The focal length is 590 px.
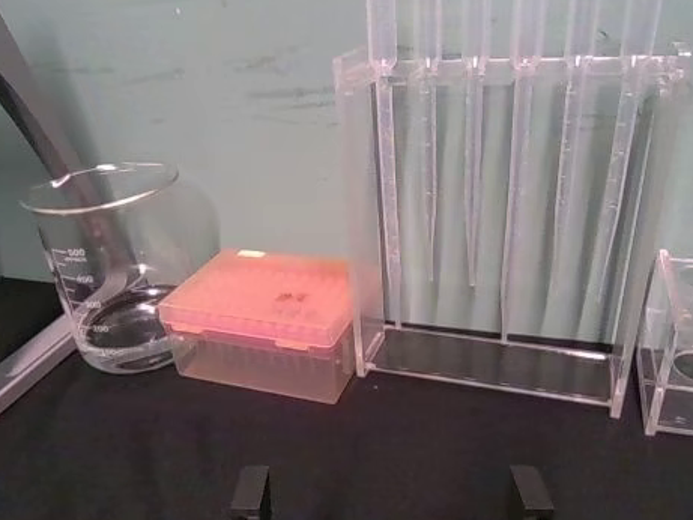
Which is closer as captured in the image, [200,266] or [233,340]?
[233,340]

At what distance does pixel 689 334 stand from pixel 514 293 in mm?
115

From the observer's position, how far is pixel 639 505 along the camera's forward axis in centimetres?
26.1

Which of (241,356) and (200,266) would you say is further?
(200,266)

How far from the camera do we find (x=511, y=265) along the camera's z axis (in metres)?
0.366

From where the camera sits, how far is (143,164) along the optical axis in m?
0.401

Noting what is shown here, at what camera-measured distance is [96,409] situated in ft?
1.169

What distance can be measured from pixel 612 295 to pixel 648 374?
0.053 meters

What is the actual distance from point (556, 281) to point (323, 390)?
15.8 cm

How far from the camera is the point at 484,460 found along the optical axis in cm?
29.5

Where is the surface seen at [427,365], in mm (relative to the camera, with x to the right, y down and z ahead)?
(51, 67, 369)

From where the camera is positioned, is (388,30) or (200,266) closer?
(388,30)

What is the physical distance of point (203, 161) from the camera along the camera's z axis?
41.7 cm

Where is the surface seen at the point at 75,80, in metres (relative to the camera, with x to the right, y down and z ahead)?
(-0.188, -0.124, 0.422)

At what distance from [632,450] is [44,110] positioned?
40.1cm

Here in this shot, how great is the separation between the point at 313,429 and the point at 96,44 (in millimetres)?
290

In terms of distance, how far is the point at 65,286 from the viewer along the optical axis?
363mm

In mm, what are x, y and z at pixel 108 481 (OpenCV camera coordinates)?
(-123, 115, 302)

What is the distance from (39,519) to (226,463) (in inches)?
3.62

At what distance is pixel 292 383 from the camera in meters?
0.349

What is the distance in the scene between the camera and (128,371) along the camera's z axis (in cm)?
38.5
